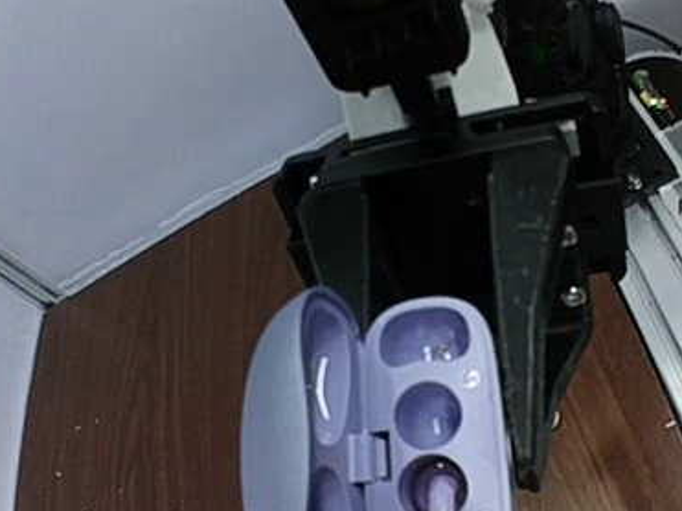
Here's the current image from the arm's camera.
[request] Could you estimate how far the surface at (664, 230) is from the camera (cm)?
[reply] 40 cm
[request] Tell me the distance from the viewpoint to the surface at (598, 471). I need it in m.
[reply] 0.34 m
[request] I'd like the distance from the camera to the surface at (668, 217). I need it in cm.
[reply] 40 cm
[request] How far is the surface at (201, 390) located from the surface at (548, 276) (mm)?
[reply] 490 mm
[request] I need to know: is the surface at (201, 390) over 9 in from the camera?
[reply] yes
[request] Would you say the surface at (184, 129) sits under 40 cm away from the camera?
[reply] no
